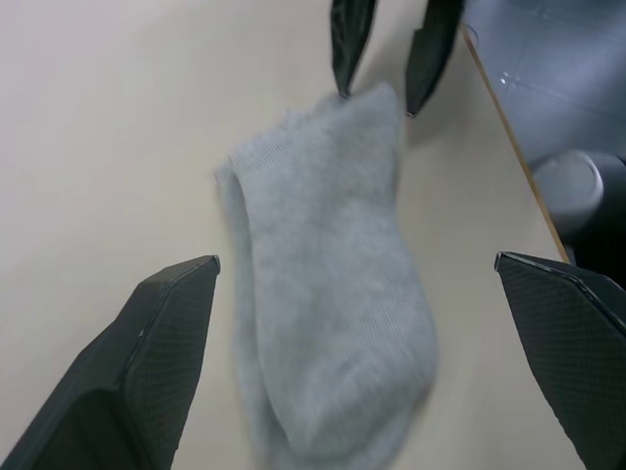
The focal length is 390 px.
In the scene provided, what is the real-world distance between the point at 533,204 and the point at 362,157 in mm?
99

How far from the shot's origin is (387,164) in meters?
0.211

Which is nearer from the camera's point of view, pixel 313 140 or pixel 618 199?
pixel 313 140

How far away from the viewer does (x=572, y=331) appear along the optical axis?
71 mm

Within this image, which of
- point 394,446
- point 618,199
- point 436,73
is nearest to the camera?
point 394,446

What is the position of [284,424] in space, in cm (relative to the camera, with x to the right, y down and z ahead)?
(-1.1, 7.1, 14.5)

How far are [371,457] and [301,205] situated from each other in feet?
0.366

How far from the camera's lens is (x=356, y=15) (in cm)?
18.9

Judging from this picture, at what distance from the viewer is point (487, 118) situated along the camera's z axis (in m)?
0.242

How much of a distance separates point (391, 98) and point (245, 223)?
0.383ft

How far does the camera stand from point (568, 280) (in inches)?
2.85

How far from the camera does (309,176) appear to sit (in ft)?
0.658

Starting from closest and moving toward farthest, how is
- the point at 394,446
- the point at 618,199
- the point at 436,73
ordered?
the point at 394,446
the point at 436,73
the point at 618,199

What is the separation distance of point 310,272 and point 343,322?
0.027 metres

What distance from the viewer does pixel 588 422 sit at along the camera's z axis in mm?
68

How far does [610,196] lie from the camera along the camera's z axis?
0.327 m

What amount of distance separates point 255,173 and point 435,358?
0.395ft

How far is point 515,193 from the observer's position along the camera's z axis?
217mm

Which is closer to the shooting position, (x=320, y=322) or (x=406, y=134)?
(x=320, y=322)

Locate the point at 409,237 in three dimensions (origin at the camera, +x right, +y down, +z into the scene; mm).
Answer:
(47, 1, 190)

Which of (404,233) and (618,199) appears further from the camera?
(618,199)

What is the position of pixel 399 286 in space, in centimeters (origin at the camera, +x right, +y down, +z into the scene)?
(3.8, 2.3, 17.2)

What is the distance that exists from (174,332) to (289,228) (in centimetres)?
11.7
